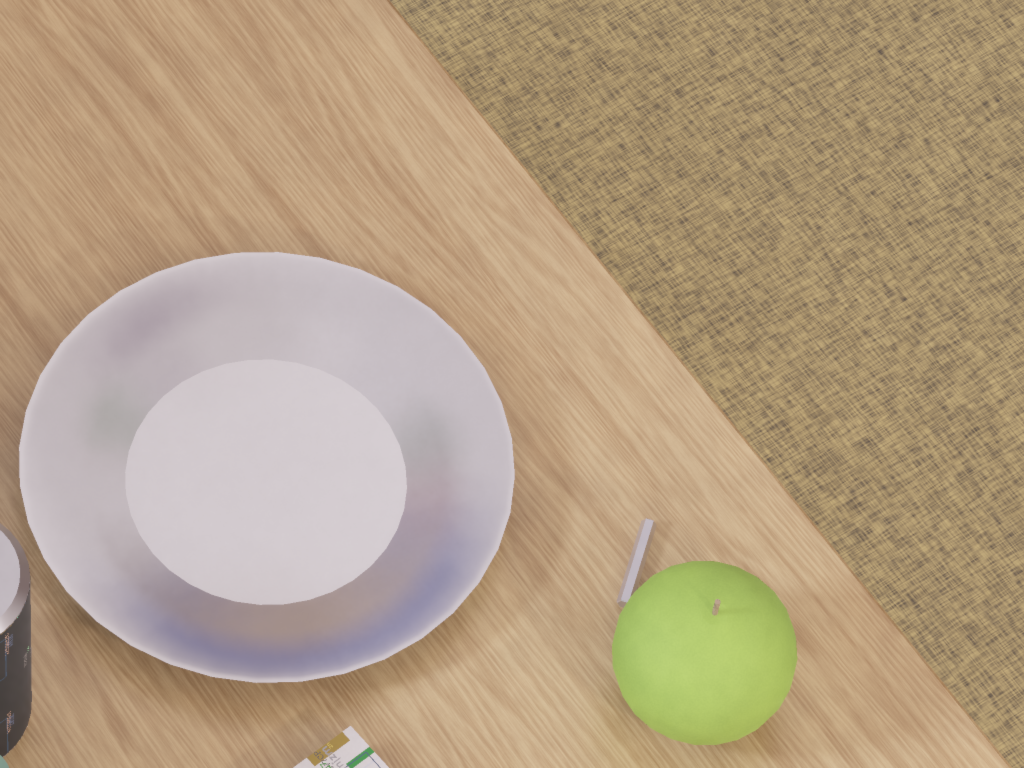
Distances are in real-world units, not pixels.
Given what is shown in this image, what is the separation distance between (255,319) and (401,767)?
227 mm

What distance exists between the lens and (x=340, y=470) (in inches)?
81.16

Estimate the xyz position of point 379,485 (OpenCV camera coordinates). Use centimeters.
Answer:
(-5.9, 4.5, 205.9)

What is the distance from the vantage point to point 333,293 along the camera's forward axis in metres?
2.093

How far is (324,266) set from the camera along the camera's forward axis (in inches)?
82.51

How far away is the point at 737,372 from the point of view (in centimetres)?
284.5

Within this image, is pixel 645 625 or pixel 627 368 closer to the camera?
pixel 645 625

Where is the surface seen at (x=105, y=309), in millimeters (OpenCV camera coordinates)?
(-182, -33, 2074)

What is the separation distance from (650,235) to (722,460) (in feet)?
2.675

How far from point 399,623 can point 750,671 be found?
0.159 m

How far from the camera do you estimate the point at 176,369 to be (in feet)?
6.819

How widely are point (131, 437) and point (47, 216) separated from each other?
0.409 ft

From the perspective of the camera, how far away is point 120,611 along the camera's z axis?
2.002 m

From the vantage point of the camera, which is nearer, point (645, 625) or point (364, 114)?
point (645, 625)

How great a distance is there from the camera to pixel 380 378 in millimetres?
2083

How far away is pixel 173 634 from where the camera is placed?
6.561 feet

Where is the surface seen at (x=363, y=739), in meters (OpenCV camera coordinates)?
(-0.064, 0.153, 1.999)

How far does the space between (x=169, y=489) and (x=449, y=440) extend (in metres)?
0.126

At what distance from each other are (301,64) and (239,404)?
190mm

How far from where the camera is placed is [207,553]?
2035 millimetres
